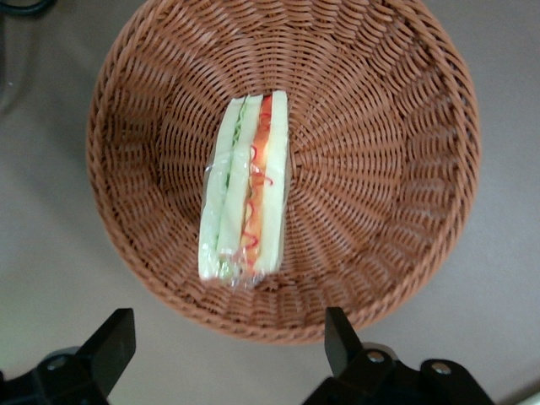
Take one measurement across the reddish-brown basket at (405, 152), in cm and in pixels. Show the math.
Actual size ≈ 29.2 cm
Edges: (89, 171), (478, 171)
Apparent size = 478 - 89 = 389 px
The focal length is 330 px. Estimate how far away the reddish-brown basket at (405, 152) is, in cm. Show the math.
Distance from the camera = focal length · actual size / apparent size = 330 · 29.2 / 389 = 24.8 cm
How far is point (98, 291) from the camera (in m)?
0.34
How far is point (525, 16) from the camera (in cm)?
25.8
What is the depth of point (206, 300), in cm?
28.4
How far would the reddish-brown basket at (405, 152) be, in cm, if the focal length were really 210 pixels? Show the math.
Distance from the camera = focal length · actual size / apparent size = 210 · 29.2 / 389 = 15.8 cm
